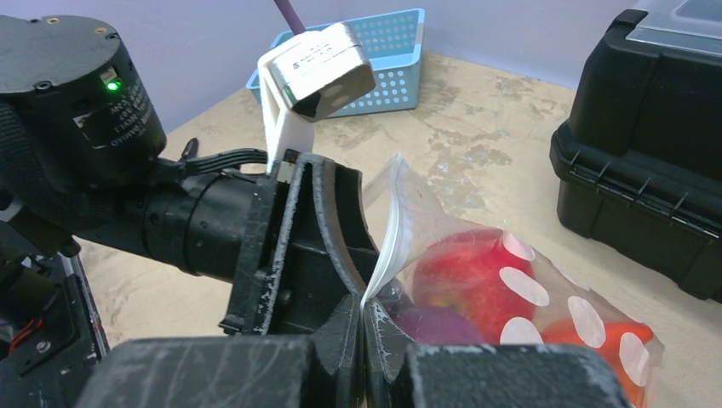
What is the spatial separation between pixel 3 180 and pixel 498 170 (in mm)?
464

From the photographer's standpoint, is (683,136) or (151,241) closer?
(151,241)

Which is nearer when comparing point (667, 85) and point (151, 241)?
point (151, 241)

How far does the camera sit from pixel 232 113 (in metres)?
0.755

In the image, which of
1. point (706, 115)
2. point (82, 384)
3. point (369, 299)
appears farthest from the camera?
point (82, 384)

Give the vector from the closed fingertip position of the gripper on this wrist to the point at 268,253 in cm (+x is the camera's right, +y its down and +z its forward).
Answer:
(-3.9, -1.7, 0.8)

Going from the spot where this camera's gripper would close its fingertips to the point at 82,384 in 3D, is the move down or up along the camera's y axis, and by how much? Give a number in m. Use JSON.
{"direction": "down", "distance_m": 0.164}

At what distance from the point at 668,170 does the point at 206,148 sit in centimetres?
67.4

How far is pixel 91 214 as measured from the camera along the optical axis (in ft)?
0.566

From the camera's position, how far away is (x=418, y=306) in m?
0.150

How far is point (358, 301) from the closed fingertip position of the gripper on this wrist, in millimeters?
17

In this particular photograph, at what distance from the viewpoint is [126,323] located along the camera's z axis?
460 millimetres

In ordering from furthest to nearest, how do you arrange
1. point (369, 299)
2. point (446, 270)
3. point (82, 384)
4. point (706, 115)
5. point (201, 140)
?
point (201, 140) > point (82, 384) > point (706, 115) > point (446, 270) > point (369, 299)

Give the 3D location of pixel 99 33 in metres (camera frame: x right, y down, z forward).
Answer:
(-0.107, -0.070, 0.146)

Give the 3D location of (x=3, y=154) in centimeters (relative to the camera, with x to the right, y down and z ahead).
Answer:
(-13.9, -2.1, 13.9)

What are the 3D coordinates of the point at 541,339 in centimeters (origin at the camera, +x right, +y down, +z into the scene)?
(7.5, 5.7, 15.9)

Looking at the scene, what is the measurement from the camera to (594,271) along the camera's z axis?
0.366 m

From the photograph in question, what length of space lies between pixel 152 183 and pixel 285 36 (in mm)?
665

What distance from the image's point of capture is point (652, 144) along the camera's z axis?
272 millimetres

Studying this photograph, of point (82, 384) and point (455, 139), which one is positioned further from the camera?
point (455, 139)

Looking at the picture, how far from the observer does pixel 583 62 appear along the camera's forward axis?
538mm

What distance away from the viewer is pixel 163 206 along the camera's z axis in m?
0.180

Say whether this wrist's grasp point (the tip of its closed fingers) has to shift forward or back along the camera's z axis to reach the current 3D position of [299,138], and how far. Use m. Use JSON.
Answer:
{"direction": "forward", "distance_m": 0.035}

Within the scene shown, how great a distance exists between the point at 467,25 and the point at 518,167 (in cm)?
32.7

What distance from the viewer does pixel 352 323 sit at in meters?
0.105

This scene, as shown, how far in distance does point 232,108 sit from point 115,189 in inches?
25.56

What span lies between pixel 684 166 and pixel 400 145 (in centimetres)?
35.5
